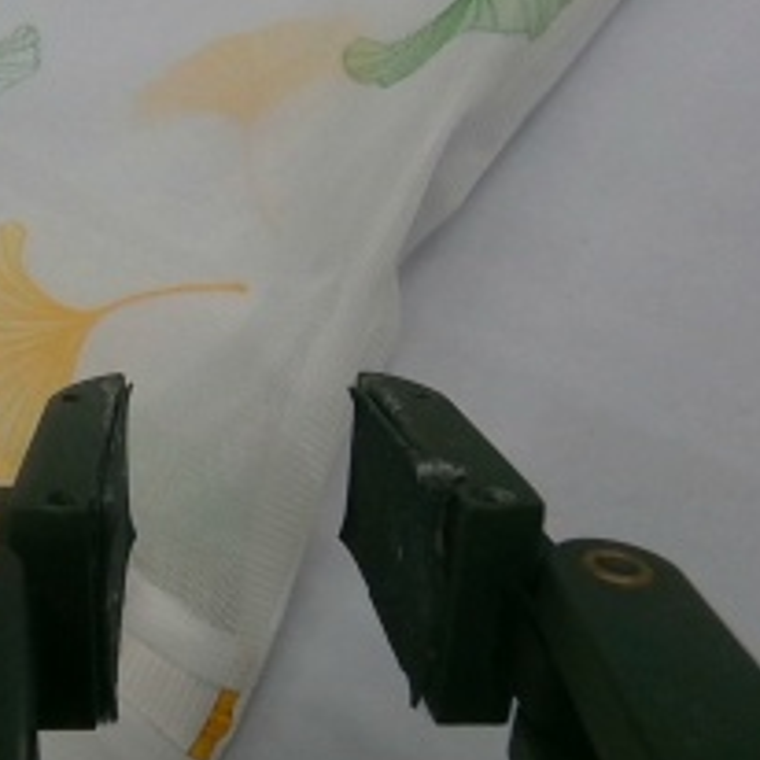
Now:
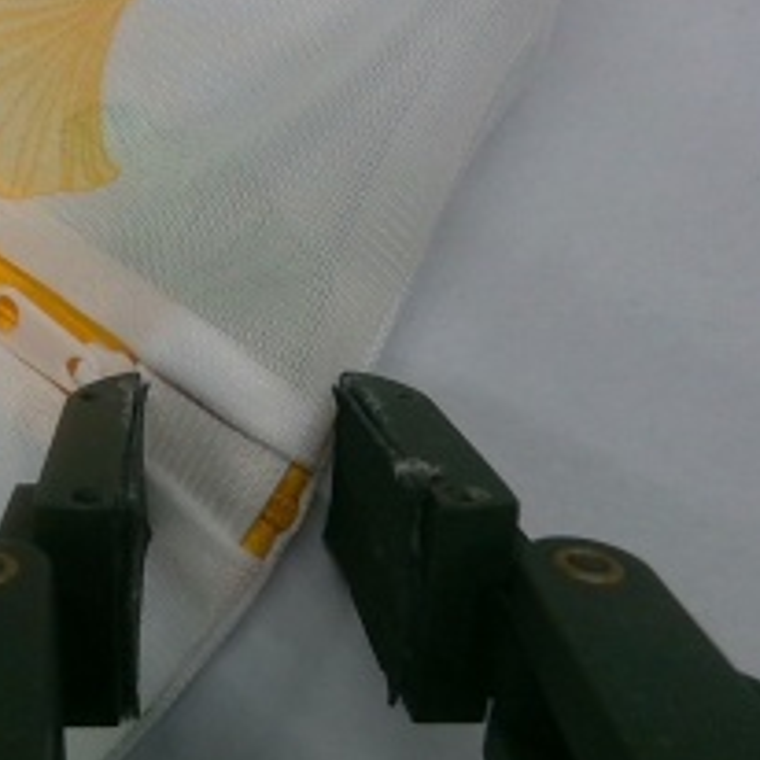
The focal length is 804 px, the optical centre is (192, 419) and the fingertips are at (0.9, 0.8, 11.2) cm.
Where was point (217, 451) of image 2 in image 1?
[166, 685]
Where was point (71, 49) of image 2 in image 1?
[48, 367]
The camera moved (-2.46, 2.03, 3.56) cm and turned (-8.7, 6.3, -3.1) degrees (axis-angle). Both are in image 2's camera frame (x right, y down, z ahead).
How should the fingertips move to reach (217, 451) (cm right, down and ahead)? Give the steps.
Same point in image 1: (166, 685)
Lens distortion: small
With the camera's turn undone = (166, 685) rotated by (8.7, -6.3, 3.1) degrees = (69, 553)
Parallax in x = 69 − 217 = -148 px
Pixels from centre = 69 − 192 = -123 px
Depth = (focal length × move right − pixels from centre × move ahead) ÷ parallax = (804 × (-2.46) − (-123) × 3.56) ÷ (-148) = (-1977.84 − (-437.88)) ÷ (-148) = -1539.96 ÷ (-148) = 10.4 cm
Right of the camera = (x − centre x) × depth ÷ focal length = (217 − 192) × 10.4 ÷ 804 = 0.3 cm
Down from the camera = (y − centre y) × depth ÷ focal length = (451 − 419) × 10.4 ÷ 804 = 0.4 cm
Offset = (right, down, depth) − fingertips = (0.3, 0.4, 10.4) − (0.9, 0.8, 11.2) = (-0.6, -0.4, -0.8) cm
Between the fingers? yes
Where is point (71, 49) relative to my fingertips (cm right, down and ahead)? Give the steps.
Same point in image 1: (48, 367)
Lens distortion: small
With the camera's turn undone = (48, 367) rotated by (8.7, -6.3, 3.1) degrees = (-43, 228)
Parallax in y = 228 − 49 = 179 px
Pixels from centre = 228 − 419 = -191 px
Depth = (focal length × move down − pixels from centre × move ahead) ÷ parallax = (804 × 2.03 − (-191) × 3.56) ÷ 179 = (1632.12 − (-679.96)) ÷ 179 = 2312.08 ÷ 179 = 12.9 cm
Right of the camera = (x − centre x) × depth ÷ focal length = (71 − 192) × 12.9 ÷ 804 = -1.9 cm
Down from the camera = (y − centre y) × depth ÷ focal length = (49 − 419) × 12.9 ÷ 804 = -5.9 cm
Offset = (right, down, depth) − fingertips = (-1.9, -5.9, 12.9) − (0.9, 0.8, 11.2) = (-2.8, -6.7, 1.7) cm
Between the fingers? no
